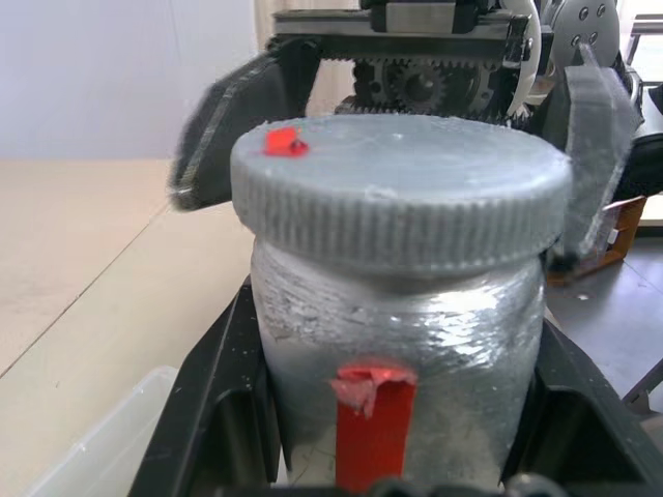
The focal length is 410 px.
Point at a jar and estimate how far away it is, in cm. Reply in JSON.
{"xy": [404, 233], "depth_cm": 5.2}
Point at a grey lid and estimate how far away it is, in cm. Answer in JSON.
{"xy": [335, 211], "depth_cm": 5.3}
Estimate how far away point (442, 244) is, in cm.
5.2
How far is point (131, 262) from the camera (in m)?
0.41
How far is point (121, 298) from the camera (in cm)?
35.9
